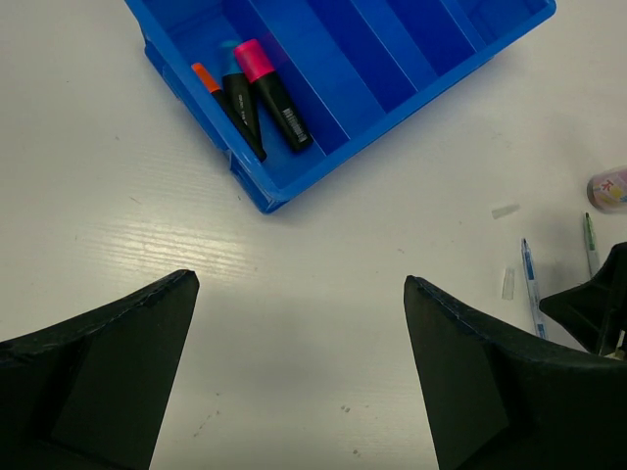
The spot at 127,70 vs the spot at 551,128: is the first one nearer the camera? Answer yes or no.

yes

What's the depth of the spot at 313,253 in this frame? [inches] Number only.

14

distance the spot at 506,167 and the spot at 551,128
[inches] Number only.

3

